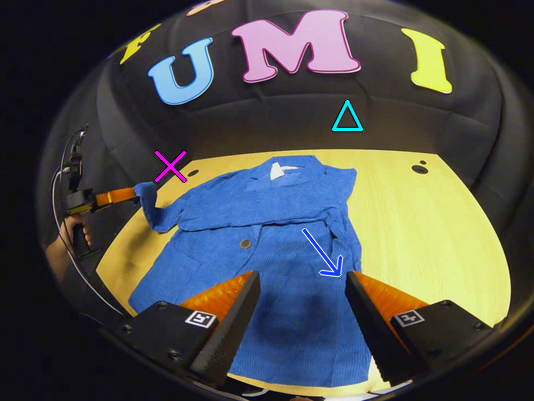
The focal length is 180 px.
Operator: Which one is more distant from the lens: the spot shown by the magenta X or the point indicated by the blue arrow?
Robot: the spot shown by the magenta X
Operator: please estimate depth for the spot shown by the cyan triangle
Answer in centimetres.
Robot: ~46.5 cm
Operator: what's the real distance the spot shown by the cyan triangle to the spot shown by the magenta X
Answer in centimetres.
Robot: ~95.5 cm
